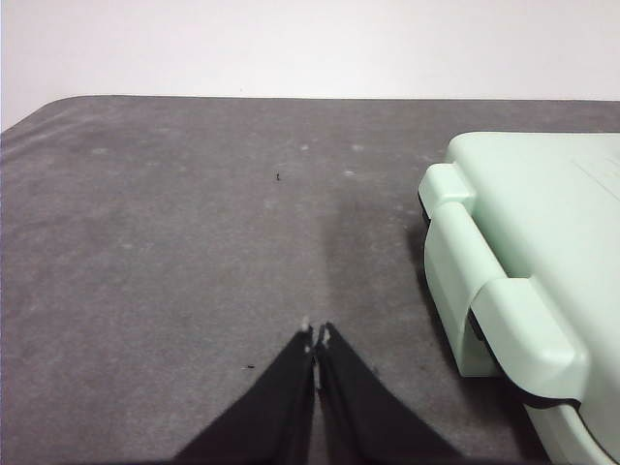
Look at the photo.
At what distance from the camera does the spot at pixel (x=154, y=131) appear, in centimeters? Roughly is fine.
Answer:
~55 cm
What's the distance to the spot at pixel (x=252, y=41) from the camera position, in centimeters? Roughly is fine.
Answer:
~63 cm
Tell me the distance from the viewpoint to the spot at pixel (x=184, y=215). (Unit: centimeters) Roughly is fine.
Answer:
~39 cm
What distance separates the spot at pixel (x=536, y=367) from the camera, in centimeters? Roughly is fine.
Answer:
~17 cm
